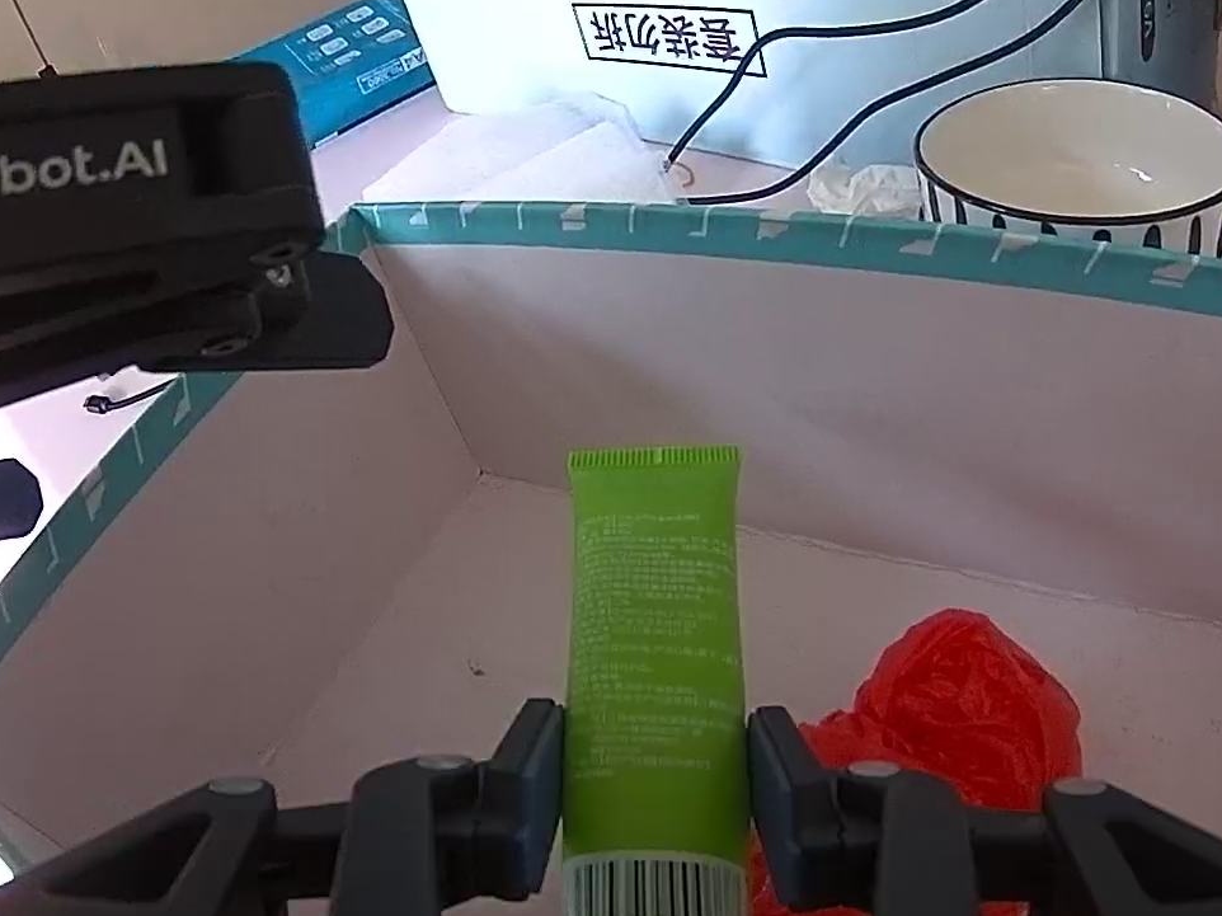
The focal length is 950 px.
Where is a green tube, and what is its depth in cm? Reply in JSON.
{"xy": [654, 630], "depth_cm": 12.9}
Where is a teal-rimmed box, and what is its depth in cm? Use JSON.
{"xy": [899, 243], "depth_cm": 19.0}
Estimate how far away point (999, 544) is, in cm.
24.3
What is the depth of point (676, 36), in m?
0.435
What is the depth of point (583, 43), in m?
0.484
